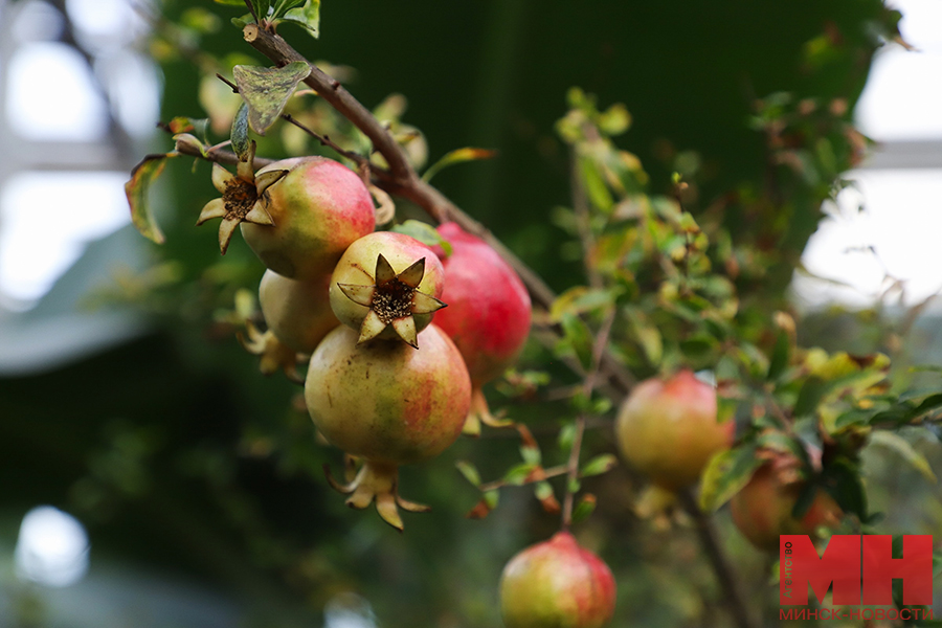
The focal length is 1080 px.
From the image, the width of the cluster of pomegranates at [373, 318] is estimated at 11.6 cm.
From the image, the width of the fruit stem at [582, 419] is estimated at 0.4 cm.
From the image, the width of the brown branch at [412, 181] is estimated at 1.0 cm.
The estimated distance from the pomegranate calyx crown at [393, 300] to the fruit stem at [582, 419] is 21.1 cm.
